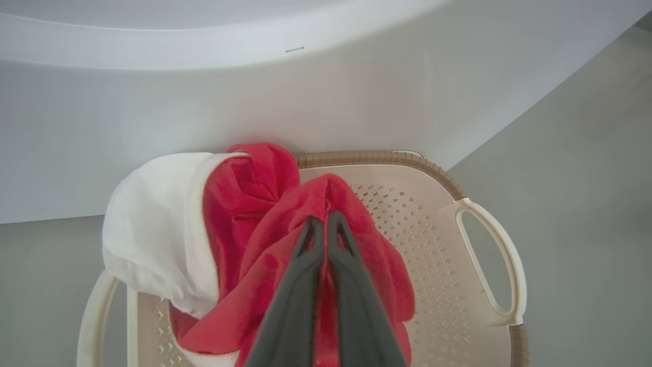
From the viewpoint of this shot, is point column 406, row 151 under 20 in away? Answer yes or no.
Yes
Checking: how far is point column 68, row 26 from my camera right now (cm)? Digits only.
10.6
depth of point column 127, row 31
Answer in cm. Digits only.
11.5
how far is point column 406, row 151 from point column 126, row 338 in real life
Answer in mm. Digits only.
290
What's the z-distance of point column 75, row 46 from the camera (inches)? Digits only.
4.4
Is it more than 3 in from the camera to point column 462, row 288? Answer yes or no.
Yes
